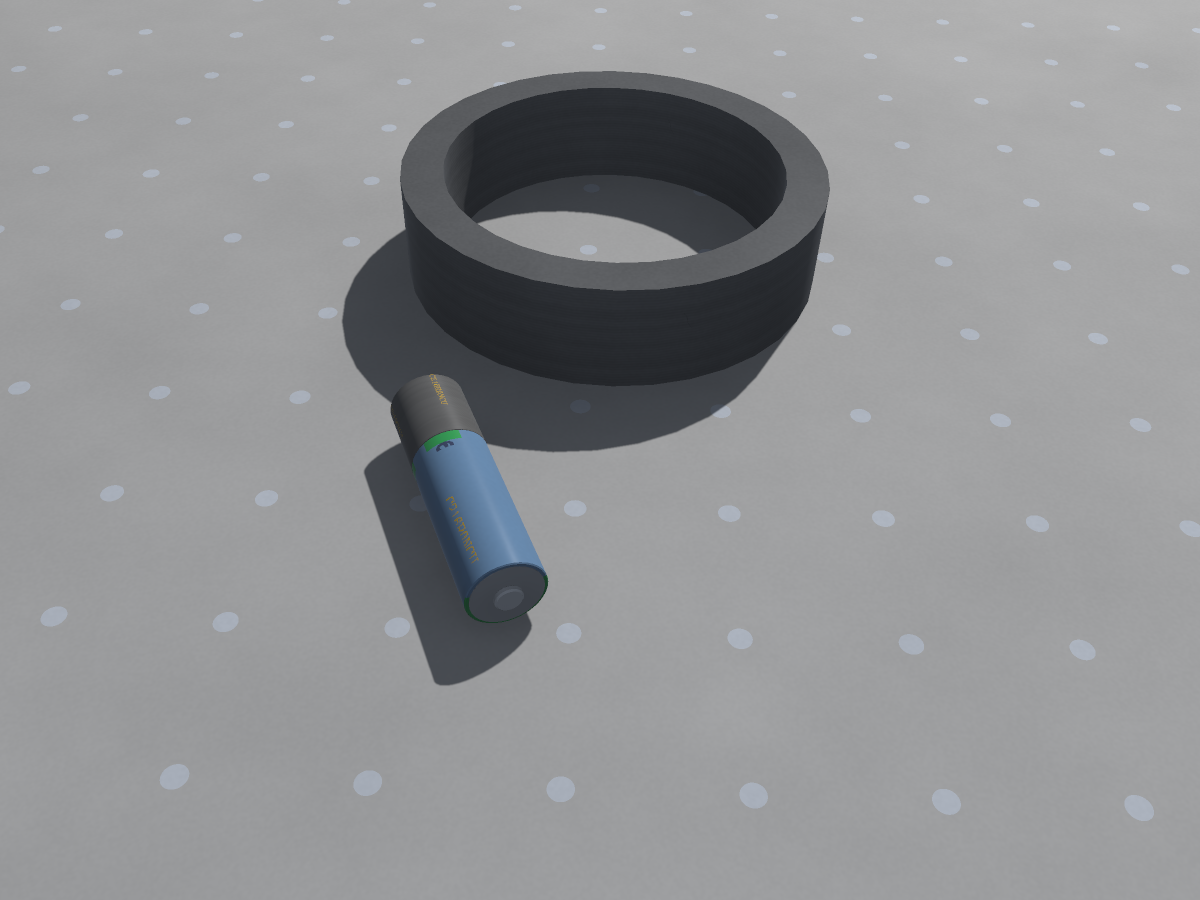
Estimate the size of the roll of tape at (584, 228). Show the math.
True size ≈ 8.8 cm
Edge pixels: (405, 228), (822, 228)
Size in the image = 822 - 405 = 417 px
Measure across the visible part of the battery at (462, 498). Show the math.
True size ≈ 1.4 cm
Edge pixels: (429, 514), (503, 481)
Size in the image = √((503 - 429)² + (514 - 481)²) = 81 px
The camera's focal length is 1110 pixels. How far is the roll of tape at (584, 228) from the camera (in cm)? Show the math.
Distance from the camera = focal length × true size / size in the image = 1110 × 8.8 / 417 = 23.4 cm
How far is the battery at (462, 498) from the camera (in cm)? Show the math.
Distance from the camera = focal length × true size / size in the image = 1110 × 1.4 / 81 = 19.2 cm
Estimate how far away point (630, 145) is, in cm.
28.5
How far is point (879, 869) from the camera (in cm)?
15.5
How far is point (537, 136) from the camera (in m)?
0.28
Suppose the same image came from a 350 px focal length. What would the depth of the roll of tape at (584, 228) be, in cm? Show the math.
Distance from the camera = focal length × true size / size in the image = 350 × 8.8 / 417 = 7.4 cm
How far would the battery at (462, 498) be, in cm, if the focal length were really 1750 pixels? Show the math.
Distance from the camera = focal length × true size / size in the image = 1750 × 1.4 / 81 = 30.2 cm
